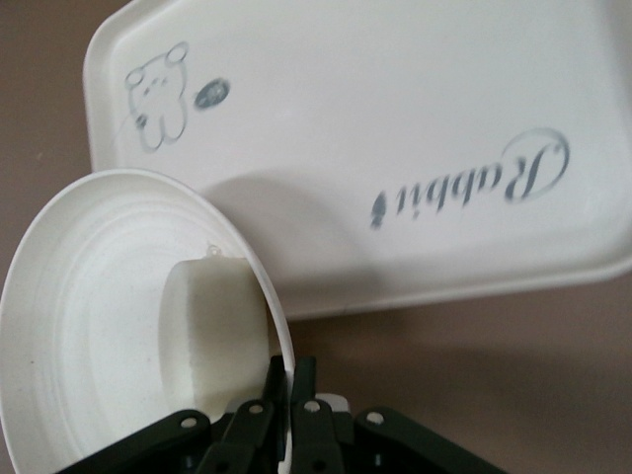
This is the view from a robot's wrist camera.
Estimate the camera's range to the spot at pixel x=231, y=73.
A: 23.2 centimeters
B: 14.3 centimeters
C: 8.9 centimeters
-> A
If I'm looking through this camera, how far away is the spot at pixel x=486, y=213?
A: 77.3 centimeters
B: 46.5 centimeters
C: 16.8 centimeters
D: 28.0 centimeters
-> C
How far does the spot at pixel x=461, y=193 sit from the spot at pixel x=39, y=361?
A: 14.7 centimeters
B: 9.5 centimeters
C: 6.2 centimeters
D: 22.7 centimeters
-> D
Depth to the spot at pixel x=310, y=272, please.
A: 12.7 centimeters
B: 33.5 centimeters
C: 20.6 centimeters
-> C
